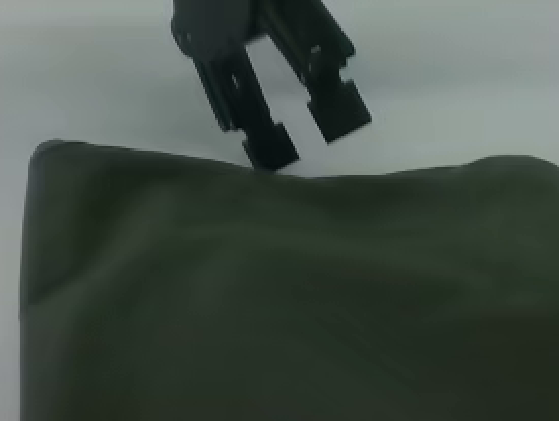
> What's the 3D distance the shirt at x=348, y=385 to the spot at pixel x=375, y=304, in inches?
2.0 inches
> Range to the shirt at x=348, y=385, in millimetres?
413 millimetres
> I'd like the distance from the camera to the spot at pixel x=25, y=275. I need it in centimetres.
46.1 centimetres
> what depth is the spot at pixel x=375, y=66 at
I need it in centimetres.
71.8 centimetres
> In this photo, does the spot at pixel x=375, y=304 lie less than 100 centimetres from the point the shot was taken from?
yes
